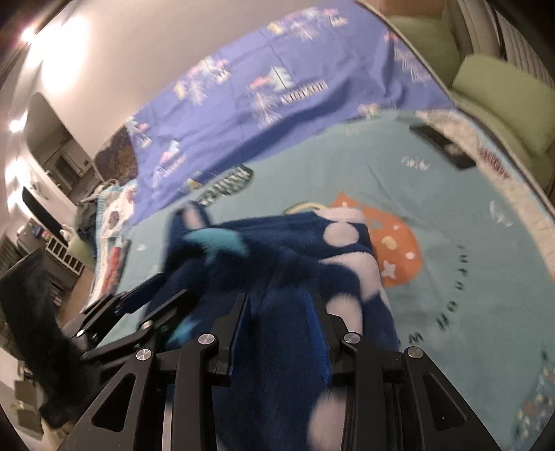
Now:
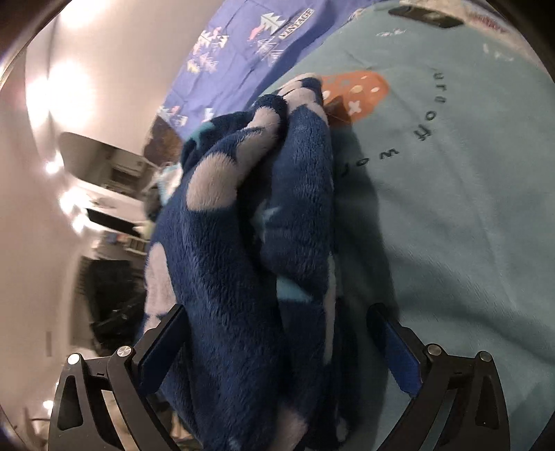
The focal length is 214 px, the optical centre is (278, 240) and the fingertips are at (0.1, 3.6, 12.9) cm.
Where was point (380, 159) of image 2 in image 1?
[408, 342]
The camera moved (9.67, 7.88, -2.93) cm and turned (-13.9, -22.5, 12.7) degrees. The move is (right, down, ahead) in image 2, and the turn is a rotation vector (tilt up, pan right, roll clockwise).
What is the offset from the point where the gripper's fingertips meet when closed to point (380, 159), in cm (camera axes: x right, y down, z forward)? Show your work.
Match in image 1: (408, 342)
Lens distortion: too large to triangulate
Depth by eye: about 12.4 cm
Right of the camera: about 6.9 cm
Down from the camera: about -5.5 cm
Offset = (right, down, depth) - fingertips = (6.9, -5.5, 12.4) - (0.1, 3.6, 12.9) = (6.8, -9.1, -0.5) cm
Is that point where the fingertips would close? no
